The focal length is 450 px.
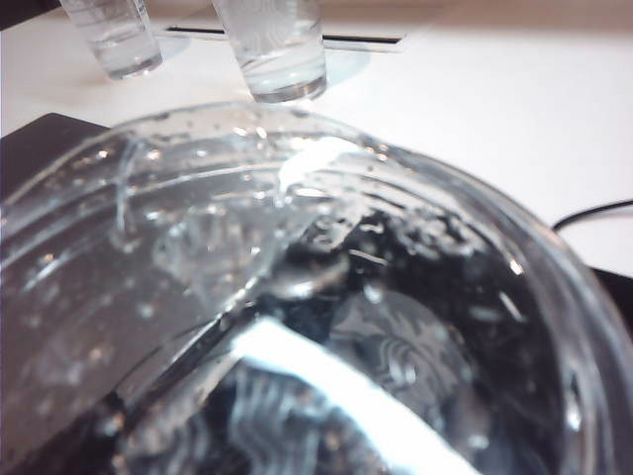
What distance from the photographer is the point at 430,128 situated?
293mm

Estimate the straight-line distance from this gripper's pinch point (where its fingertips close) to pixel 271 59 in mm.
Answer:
291

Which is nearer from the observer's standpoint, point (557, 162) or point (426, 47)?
point (557, 162)

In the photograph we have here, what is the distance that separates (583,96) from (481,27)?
0.15 metres

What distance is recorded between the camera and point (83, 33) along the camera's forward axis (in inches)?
18.48

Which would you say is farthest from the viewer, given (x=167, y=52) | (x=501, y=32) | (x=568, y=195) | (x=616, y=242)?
(x=167, y=52)

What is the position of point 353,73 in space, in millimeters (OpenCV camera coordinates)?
(27, -138, 384)

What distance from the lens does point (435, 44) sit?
0.39m

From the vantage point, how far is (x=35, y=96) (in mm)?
527

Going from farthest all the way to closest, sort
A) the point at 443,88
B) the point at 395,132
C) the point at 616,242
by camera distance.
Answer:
the point at 443,88
the point at 395,132
the point at 616,242

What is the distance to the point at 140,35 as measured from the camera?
0.48 meters

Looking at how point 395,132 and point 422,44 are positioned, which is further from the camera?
point 422,44

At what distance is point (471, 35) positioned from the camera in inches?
15.37

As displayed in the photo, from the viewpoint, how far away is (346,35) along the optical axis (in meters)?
0.46

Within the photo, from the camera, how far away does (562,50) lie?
0.33 m

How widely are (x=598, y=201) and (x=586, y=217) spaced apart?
0.01 meters

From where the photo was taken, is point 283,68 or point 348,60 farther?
point 348,60

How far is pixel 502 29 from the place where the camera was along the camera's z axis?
0.39 m

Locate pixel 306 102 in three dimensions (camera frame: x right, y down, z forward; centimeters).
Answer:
(-1.3, -10.7, 36.0)

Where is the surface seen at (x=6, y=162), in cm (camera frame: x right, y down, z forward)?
(-24.2, -5.6, 34.5)

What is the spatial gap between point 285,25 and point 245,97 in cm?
9.0

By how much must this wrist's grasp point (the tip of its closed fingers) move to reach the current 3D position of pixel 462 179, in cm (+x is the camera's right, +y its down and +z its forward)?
(8.5, -6.8, 14.9)

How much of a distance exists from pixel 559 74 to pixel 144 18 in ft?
1.37

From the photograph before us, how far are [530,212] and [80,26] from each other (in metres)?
0.47

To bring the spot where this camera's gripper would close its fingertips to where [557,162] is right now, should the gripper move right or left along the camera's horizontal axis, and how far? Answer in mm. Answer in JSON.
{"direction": "right", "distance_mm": 134}

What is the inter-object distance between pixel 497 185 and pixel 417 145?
0.205ft
